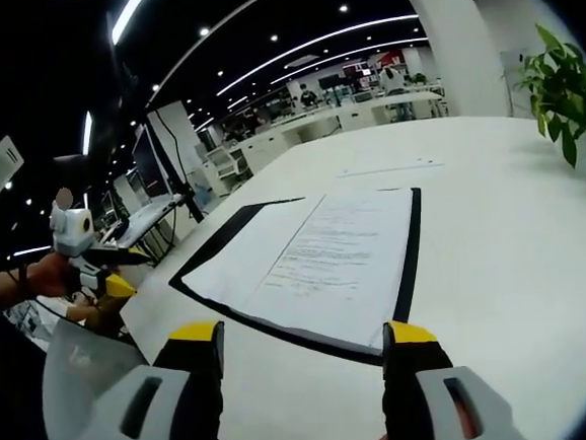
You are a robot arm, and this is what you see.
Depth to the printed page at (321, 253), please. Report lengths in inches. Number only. 11.8
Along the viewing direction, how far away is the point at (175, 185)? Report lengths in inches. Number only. 27.5
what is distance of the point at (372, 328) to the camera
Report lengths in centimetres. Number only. 17.3
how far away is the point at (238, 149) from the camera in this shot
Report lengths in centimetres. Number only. 316.8
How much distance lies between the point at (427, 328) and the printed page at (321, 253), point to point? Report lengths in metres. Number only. 0.177
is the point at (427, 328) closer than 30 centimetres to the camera Yep.
